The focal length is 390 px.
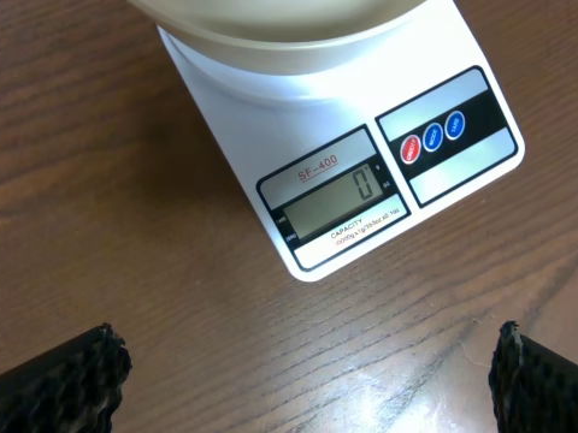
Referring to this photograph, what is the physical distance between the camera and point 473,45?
0.212 m

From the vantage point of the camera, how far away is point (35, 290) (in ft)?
0.740

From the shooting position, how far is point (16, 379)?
70 mm

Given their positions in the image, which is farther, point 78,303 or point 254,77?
point 78,303

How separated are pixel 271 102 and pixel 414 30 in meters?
0.090

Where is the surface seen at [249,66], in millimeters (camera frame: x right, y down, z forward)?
(-15, -57, 148)

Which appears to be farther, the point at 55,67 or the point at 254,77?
the point at 55,67

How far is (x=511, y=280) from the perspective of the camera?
224 mm

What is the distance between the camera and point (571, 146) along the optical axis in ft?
0.751

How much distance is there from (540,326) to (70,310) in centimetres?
27.1

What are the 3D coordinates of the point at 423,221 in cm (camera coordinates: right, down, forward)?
(7.9, 0.3, 22.7)

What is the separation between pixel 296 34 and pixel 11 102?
0.559ft

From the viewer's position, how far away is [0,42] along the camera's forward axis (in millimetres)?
235

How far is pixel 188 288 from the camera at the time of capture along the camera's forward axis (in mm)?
225

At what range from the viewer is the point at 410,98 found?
0.210 m

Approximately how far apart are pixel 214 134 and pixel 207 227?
2.12 inches

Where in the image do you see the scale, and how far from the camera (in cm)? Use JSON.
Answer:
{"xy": [340, 181], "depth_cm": 20.9}
